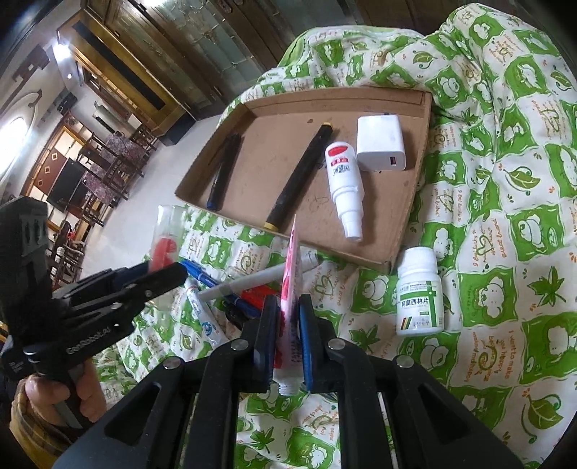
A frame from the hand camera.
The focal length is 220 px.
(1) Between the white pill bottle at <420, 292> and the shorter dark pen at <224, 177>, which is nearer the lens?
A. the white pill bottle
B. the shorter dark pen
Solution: A. the white pill bottle
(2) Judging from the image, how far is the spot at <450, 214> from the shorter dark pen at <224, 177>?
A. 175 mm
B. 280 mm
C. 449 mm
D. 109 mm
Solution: B. 280 mm
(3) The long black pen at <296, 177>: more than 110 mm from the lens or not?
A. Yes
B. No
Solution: A. Yes
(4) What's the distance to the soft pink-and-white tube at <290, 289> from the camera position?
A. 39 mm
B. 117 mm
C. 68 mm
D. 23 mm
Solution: B. 117 mm
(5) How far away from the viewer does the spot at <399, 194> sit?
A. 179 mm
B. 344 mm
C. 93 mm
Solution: A. 179 mm
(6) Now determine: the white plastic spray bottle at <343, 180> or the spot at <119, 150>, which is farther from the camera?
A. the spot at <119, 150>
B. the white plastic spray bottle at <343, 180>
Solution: A. the spot at <119, 150>
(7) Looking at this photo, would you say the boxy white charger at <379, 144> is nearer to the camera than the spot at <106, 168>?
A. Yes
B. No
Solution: A. Yes
